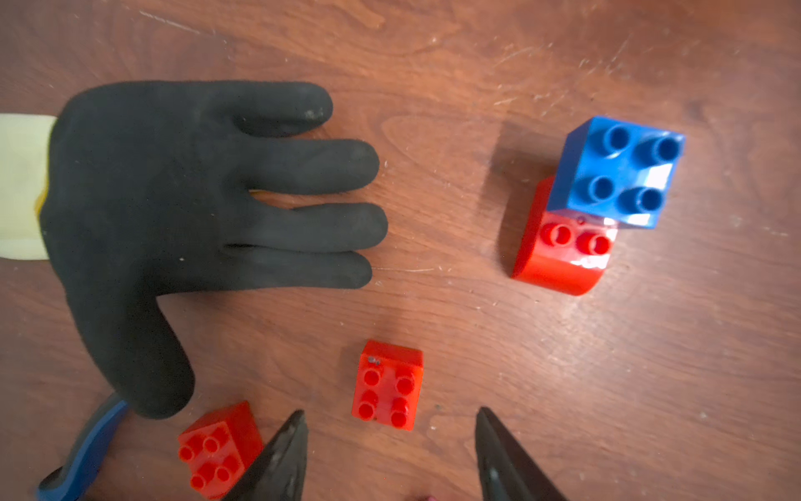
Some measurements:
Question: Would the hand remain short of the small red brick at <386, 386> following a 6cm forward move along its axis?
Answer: No

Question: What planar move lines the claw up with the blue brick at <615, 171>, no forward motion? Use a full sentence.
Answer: The alignment correction needed for the blue brick at <615, 171> in the end effector's frame is 8.0cm to the right and 6.8cm up.

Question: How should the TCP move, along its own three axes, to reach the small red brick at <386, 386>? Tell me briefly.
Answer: Move the gripper 0.4cm to the left, 3.1cm down and 3.6cm forward.

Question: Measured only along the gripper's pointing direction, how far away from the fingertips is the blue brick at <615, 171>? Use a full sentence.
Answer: Along the tool axis, the blue brick at <615, 171> sits beyond the tool tip by 4.2cm.

